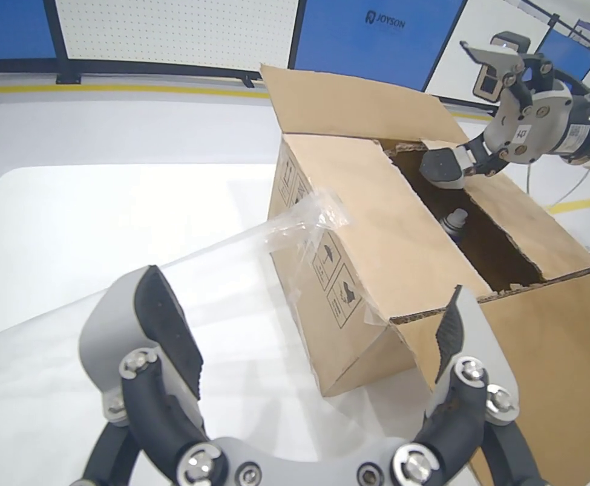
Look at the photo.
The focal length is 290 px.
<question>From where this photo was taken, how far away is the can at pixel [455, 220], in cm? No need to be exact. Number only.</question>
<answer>37</answer>
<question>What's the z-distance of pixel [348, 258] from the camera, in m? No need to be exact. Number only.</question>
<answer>0.21</answer>
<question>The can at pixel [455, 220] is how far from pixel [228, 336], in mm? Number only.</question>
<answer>316</answer>
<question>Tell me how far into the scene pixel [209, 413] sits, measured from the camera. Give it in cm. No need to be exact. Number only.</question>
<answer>26</answer>
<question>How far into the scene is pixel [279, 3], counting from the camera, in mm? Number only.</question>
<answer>2047</answer>
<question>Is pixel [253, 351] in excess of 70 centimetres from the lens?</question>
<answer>Nope</answer>
